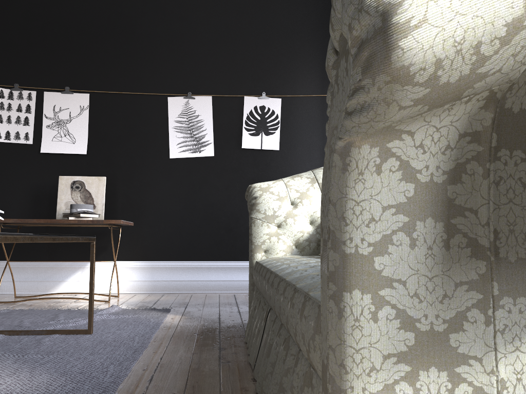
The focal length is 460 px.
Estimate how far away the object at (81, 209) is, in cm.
411.3
